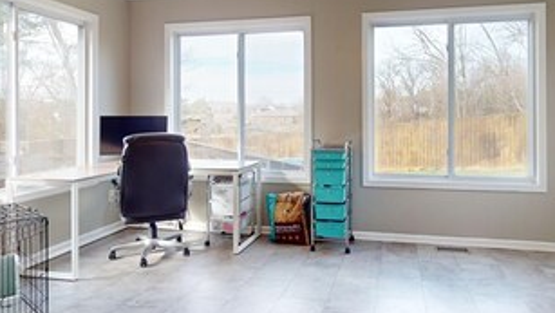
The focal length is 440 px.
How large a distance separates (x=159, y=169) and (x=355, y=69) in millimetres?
2046

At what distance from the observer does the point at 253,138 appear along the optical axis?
4.75 meters

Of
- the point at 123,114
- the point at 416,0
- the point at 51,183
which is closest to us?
the point at 51,183

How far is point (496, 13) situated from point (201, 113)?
310 cm

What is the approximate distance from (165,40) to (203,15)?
1.68 ft

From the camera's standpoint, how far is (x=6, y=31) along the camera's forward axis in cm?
364

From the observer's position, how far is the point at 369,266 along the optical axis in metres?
3.55

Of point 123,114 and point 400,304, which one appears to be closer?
point 400,304

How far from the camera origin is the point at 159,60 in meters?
4.92

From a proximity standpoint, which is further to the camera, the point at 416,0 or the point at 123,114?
the point at 123,114

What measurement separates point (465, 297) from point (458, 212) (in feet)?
4.34

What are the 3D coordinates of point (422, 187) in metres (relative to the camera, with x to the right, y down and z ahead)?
(1.40, 0.29, 4.15)

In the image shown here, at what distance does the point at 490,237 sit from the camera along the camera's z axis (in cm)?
397

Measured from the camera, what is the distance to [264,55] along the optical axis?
4.67m

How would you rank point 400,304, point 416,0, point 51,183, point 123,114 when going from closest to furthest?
1. point 400,304
2. point 51,183
3. point 416,0
4. point 123,114

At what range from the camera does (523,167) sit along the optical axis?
397 cm

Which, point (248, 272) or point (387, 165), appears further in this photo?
point (387, 165)

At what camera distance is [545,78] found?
378cm

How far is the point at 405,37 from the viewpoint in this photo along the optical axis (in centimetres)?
425

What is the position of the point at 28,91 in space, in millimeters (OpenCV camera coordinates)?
(-2050, -546, 3863)

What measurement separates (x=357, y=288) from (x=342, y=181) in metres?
1.13

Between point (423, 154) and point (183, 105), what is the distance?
261cm

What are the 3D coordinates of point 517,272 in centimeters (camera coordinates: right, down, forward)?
(187, 89, 331)
